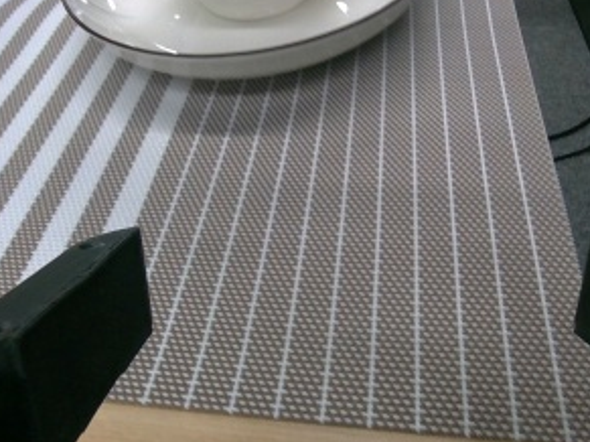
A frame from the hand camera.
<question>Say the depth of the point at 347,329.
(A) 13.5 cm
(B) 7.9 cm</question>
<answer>A</answer>
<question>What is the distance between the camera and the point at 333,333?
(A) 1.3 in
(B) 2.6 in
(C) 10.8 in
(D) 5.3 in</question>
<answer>D</answer>
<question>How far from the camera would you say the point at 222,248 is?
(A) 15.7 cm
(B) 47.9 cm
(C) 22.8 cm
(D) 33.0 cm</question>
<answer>A</answer>
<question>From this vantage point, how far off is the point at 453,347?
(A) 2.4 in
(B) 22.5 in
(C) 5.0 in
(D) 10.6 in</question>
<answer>C</answer>
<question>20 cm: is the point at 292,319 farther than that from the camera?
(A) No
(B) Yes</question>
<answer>A</answer>
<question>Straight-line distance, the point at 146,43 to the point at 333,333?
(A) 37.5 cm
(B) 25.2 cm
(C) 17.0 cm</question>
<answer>C</answer>
